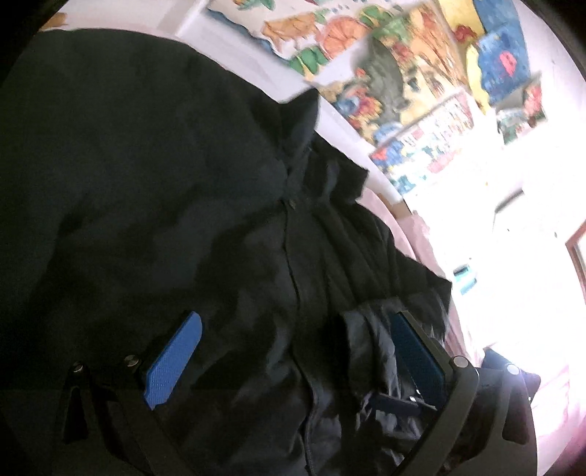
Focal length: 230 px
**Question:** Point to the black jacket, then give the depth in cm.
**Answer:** (165, 183), 14.6 cm

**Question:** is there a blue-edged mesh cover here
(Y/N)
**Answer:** N

